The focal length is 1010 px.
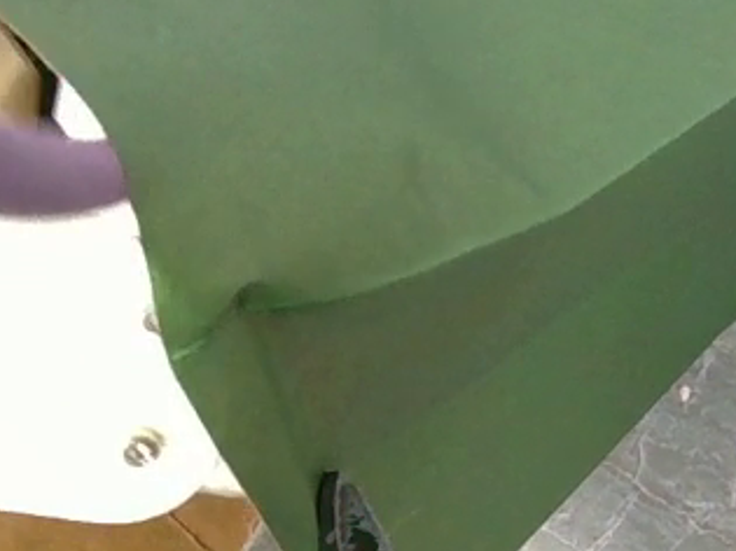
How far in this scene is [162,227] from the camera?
107 mm

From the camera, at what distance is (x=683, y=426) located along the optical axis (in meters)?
0.33

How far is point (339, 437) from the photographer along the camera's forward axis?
130mm

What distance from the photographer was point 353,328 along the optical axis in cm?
12.1

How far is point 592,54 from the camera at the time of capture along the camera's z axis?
0.550 feet

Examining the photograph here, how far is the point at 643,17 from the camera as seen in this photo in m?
0.18

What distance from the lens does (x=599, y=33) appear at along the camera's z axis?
0.563 ft

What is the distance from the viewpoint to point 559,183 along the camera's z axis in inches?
5.83

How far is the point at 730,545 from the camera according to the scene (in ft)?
1.03
